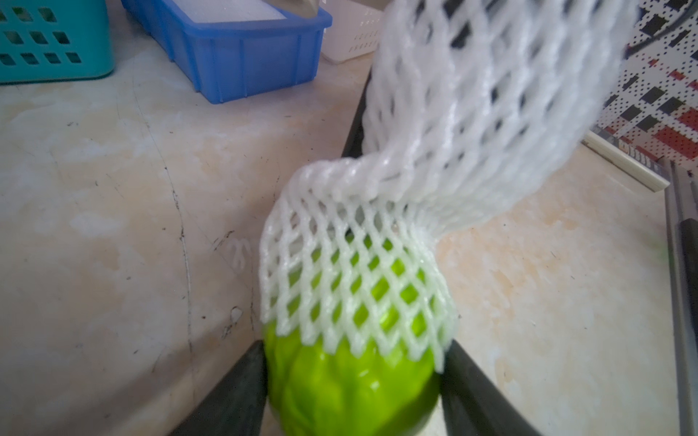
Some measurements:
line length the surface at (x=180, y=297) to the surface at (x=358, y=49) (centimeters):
31.5
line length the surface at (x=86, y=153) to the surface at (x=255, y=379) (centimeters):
18.3
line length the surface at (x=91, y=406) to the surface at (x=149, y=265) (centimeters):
5.9
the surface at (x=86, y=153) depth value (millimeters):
159
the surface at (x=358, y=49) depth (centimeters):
31.1
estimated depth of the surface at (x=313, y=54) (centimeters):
24.8
